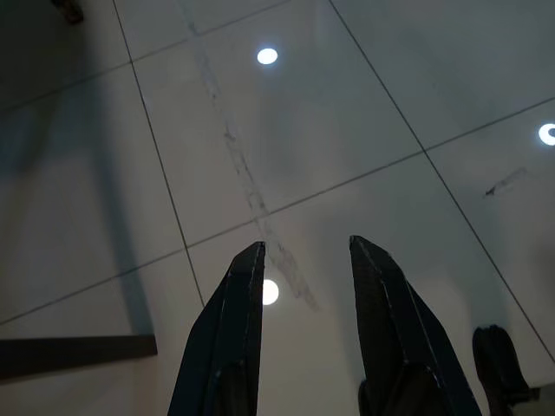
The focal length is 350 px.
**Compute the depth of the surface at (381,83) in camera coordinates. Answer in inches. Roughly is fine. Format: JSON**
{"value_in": 34}

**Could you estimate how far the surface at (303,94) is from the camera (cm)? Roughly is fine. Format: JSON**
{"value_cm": 88}

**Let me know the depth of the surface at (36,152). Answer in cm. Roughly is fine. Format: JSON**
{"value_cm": 90}

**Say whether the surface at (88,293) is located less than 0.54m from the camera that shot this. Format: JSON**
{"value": false}

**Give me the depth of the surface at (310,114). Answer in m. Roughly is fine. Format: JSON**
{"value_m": 0.86}

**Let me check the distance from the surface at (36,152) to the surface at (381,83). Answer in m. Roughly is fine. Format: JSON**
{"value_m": 0.88}

